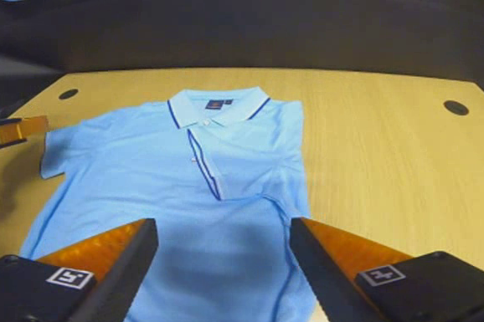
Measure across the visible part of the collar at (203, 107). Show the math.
True size ~ 17.5 cm
Edges: (170, 109), (265, 104)
Apparent size = sqrt((265 - 170)**2 + (109 - 104)**2) = 95 px
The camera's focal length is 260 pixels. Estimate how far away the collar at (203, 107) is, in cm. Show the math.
Distance from the camera = focal length * true size / apparent size = 260 * 17.5 / 95 = 47.9 cm
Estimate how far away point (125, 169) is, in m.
0.362
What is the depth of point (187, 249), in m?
0.252
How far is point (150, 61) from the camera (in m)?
0.602
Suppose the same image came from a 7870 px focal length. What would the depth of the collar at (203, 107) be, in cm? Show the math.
Distance from the camera = focal length * true size / apparent size = 7870 * 17.5 / 95 = 1449.7 cm
